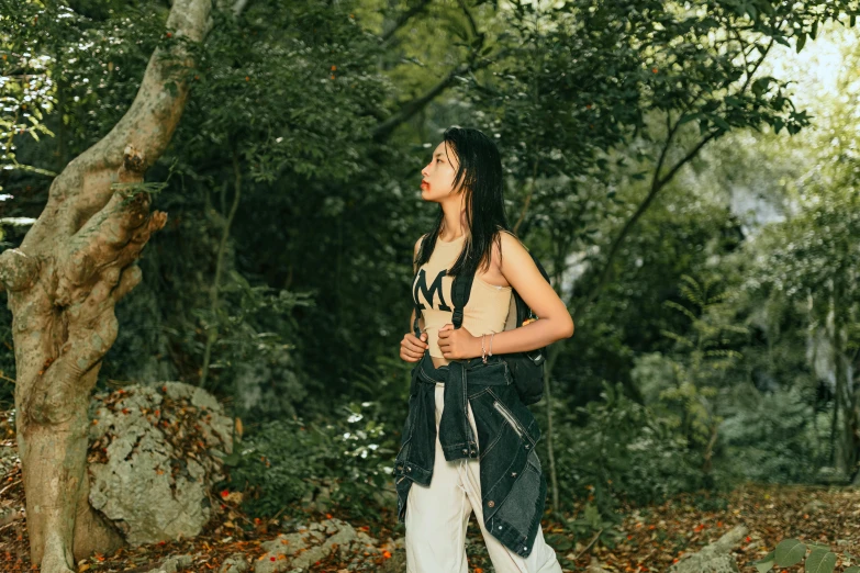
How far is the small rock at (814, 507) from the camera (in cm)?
630.9
